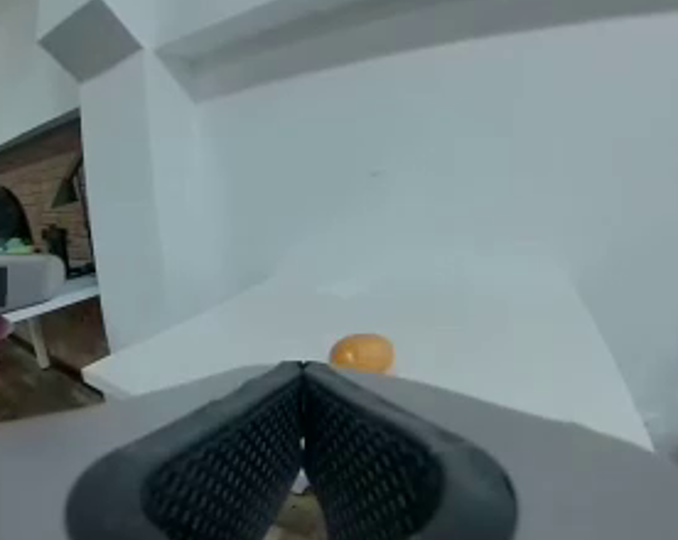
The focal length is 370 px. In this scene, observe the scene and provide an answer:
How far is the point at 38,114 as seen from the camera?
49.41 inches

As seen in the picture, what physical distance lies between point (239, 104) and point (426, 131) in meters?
0.540

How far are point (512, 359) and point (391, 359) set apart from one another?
0.609ft

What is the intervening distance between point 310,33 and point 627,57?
0.742 m

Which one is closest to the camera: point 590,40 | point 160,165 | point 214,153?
point 590,40

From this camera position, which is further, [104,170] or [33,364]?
[33,364]

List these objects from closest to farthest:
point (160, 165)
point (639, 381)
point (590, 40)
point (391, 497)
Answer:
1. point (391, 497)
2. point (590, 40)
3. point (639, 381)
4. point (160, 165)

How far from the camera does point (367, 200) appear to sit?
89.2 cm

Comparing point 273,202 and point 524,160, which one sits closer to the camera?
point 524,160

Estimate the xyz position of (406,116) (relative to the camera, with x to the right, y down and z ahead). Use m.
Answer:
(0.159, -0.345, 0.791)

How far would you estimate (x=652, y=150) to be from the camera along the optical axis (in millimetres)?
611

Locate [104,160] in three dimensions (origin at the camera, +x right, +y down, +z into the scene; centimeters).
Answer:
(-74.2, -31.5, 100.6)

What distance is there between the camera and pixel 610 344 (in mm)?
757

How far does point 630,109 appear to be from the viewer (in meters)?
0.603

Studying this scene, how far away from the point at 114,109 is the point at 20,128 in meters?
0.961

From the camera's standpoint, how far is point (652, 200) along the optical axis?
0.640 metres

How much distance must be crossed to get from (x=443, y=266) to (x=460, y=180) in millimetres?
204

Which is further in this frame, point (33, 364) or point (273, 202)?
point (33, 364)

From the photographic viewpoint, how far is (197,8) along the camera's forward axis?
29.69 inches

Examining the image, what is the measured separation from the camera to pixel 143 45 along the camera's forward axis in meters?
0.825

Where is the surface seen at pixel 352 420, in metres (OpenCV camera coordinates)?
(0.004, 0.039, 0.097)

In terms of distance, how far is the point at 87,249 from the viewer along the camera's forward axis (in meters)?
1.302

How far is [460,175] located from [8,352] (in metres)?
2.982
